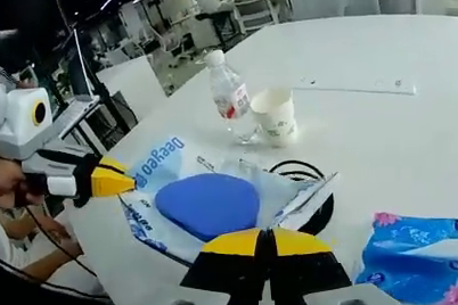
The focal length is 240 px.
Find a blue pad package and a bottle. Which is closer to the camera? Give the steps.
Blue pad package: at (211, 205), depth ≈ 19.4 cm
Bottle: at (229, 91), depth ≈ 40.3 cm
Depths: 19.4 < 40.3
Closer: blue pad package
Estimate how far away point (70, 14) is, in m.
4.057
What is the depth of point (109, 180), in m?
0.208
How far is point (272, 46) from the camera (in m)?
0.903
